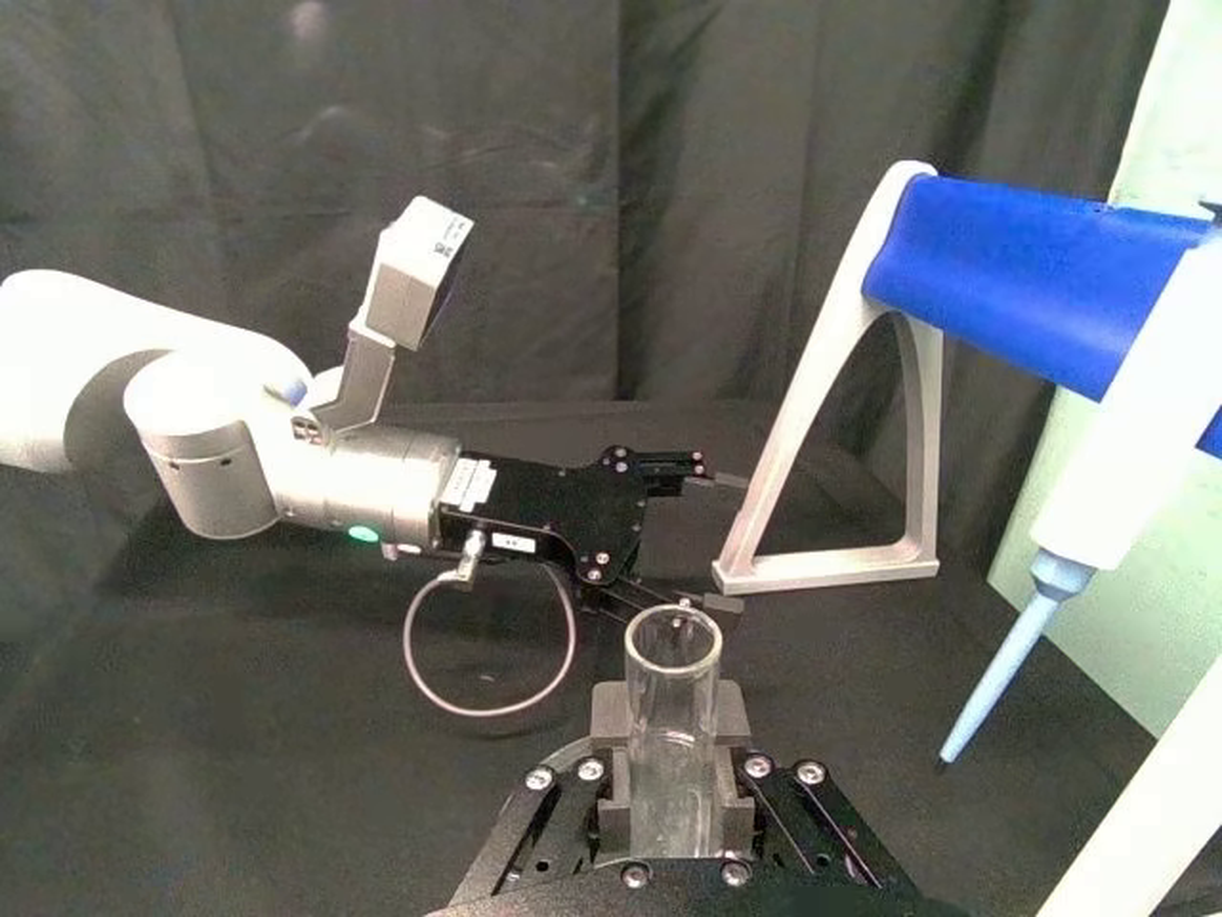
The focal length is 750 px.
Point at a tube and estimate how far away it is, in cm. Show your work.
Pixel: (673, 640)
Edge pixels: (631, 731), (715, 731)
Size in pixels = 715 - 631 = 84 px
Actual size ~ 1.5 cm
Distance = focal length * actual size / size in pixels = 750 * 1.5 / 84 = 13.4 cm
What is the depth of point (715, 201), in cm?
74.4
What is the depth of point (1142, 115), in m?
0.712
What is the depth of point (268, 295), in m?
0.741
